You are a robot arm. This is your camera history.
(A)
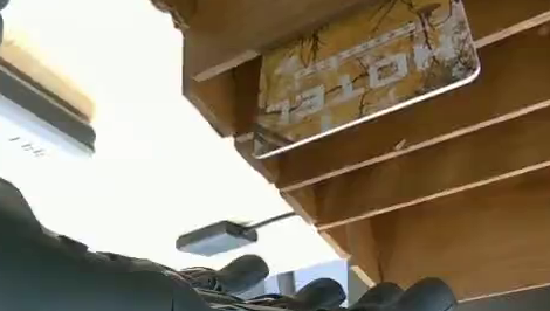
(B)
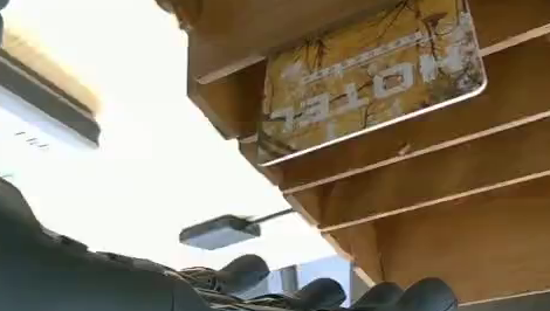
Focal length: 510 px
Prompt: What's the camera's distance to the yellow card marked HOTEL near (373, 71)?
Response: 11.4 cm.

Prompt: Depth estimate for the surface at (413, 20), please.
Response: 11.7 cm.

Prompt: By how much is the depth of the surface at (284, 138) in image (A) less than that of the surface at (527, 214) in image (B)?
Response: 8.5 cm.

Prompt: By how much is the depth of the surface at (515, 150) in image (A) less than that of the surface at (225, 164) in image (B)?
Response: 23.7 cm.

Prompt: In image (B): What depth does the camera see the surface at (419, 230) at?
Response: 22.7 cm.

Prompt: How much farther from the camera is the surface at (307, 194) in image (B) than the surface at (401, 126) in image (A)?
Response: 2.8 cm.

